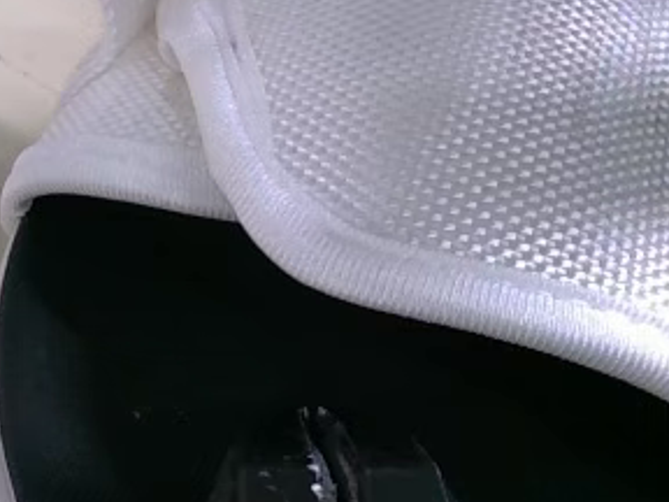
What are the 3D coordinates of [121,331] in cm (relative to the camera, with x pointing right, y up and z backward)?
(-2.5, -0.9, -10.5)

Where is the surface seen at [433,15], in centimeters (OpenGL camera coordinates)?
(1.0, 2.4, -10.2)

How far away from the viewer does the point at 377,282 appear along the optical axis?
0.089 m

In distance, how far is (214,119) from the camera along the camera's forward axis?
0.332 feet

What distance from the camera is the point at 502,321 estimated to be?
0.085m

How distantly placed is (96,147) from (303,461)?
51 mm

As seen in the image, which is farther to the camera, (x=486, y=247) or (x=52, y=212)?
(x=52, y=212)

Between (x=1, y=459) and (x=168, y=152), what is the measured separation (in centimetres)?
3.9

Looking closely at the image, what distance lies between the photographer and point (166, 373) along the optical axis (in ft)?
0.336

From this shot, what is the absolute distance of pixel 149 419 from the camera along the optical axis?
0.099m

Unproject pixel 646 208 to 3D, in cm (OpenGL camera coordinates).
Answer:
(3.1, 0.4, -9.7)

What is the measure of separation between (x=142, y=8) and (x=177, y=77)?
0.014 m

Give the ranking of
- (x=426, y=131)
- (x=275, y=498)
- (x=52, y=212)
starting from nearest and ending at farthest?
(x=275, y=498)
(x=426, y=131)
(x=52, y=212)

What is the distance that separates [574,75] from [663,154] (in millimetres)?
13

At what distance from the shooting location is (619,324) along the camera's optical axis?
86mm

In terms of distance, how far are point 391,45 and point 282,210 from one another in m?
0.020

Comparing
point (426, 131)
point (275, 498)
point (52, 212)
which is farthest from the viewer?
point (52, 212)

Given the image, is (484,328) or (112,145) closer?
(484,328)

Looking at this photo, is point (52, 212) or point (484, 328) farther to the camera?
point (52, 212)

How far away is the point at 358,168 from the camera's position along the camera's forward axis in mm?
90

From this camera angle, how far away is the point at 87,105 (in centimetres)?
11.2

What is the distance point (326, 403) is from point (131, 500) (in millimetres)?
24

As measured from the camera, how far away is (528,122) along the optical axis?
0.094m
